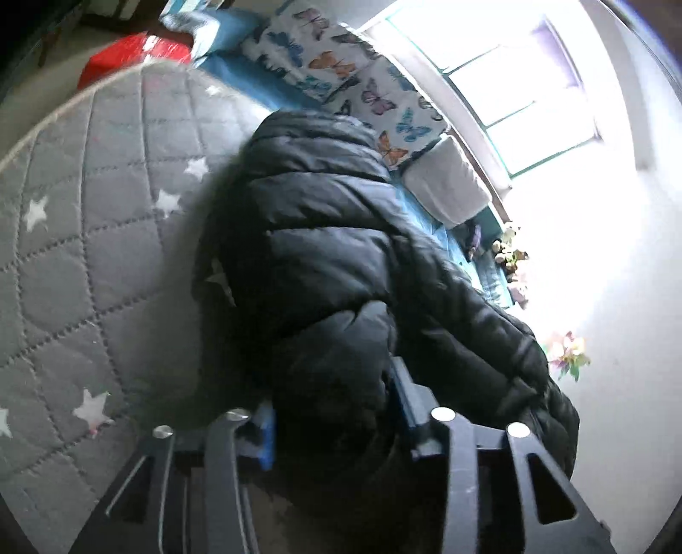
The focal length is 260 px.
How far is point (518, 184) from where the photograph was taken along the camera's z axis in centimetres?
235.1

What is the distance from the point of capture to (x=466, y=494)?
0.043 meters

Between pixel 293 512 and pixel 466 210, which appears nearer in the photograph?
pixel 293 512

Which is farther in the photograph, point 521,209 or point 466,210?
point 521,209

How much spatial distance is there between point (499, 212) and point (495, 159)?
0.628 m

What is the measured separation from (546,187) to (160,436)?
3313mm

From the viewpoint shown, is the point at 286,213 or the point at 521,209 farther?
the point at 521,209

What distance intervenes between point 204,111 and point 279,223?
0.692 feet

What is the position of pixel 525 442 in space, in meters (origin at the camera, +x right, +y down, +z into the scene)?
(0.057, 0.045, 0.055)

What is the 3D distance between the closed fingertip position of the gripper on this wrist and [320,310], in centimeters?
2.9

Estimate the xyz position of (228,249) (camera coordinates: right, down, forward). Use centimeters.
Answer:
(-7.4, -3.1, 16.5)

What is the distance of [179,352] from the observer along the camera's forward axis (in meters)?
0.141

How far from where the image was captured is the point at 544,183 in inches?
81.21

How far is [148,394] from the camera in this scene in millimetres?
118

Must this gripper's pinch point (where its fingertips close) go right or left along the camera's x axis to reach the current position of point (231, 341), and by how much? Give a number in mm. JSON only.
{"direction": "left", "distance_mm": 74}

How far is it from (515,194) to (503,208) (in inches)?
22.14

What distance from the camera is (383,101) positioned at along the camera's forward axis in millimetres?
1220

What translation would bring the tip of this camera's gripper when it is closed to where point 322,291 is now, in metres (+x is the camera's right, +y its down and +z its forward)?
(-0.007, -0.037, 0.000)

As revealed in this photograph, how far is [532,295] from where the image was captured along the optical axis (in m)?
1.814

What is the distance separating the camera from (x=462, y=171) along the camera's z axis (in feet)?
4.945

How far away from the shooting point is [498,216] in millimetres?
1992

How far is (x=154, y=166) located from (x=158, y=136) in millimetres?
42

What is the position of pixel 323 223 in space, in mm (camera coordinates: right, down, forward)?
(-9, -44, 157)

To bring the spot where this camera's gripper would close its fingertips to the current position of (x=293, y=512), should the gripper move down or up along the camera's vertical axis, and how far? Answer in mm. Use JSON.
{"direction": "down", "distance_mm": 127}

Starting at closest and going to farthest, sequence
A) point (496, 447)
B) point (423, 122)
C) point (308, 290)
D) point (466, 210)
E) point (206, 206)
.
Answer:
point (496, 447), point (308, 290), point (206, 206), point (423, 122), point (466, 210)

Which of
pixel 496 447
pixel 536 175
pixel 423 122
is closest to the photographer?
pixel 496 447

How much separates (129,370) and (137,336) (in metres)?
0.022
